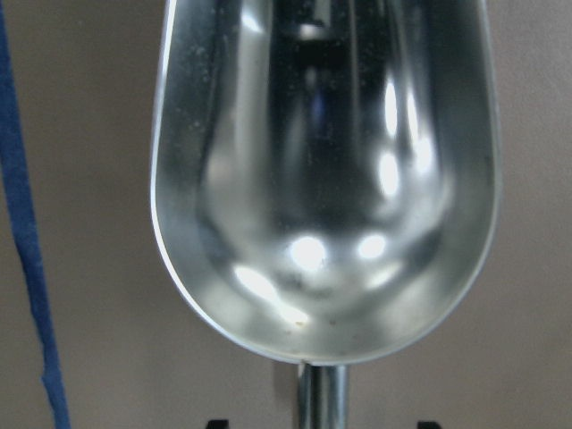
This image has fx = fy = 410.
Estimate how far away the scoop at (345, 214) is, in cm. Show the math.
Actual size ≈ 12.2 cm
Edge pixels: (152, 214), (495, 214)
Size in pixels = 495 - 152 = 343 px
Depth = focal length * actual size / size in pixels = 410 * 12.2 / 343 = 14.6 cm
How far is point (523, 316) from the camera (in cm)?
18.1
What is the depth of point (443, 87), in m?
0.142
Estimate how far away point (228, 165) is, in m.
0.146
